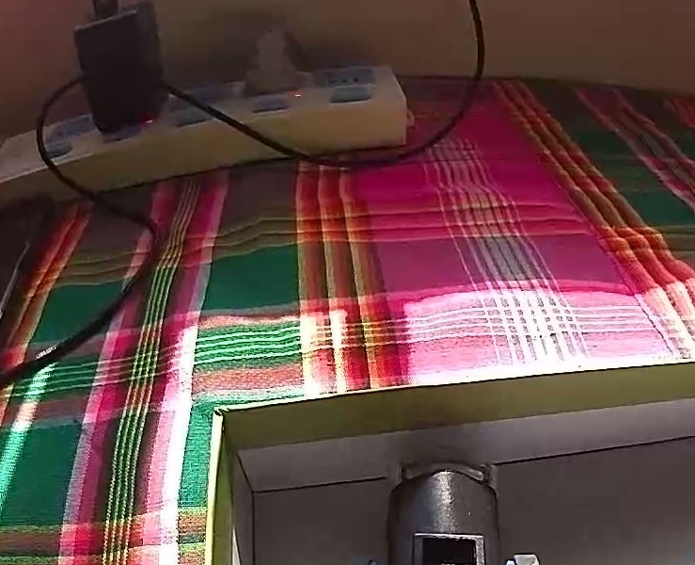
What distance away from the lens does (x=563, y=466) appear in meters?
0.145

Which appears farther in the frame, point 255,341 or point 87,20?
point 87,20

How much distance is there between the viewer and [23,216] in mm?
276

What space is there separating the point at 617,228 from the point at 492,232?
0.198 ft

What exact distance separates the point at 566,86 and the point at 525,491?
356 mm

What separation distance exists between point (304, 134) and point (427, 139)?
6.9cm

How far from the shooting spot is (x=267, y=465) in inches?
5.48

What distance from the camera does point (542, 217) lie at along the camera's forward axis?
25.1 cm

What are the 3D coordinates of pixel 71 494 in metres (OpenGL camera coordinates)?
(-0.085, -0.058, -0.153)

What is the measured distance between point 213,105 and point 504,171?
0.163m

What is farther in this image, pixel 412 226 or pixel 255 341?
pixel 412 226

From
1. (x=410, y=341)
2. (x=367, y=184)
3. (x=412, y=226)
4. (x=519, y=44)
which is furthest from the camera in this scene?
(x=519, y=44)

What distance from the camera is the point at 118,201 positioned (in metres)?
0.293

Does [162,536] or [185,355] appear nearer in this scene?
[162,536]

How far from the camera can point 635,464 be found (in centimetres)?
14.3

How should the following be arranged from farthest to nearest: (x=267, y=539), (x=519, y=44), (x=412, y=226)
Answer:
(x=519, y=44) → (x=412, y=226) → (x=267, y=539)

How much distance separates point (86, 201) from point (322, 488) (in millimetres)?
230

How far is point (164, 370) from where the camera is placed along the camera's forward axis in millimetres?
188

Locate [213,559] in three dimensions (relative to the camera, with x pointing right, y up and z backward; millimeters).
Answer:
(-27, -51, -99)

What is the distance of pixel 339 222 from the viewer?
0.821ft

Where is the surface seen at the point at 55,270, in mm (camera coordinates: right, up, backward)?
(-137, 13, -249)

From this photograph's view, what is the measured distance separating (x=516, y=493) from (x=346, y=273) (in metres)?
0.109

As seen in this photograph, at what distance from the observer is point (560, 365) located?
0.178 m
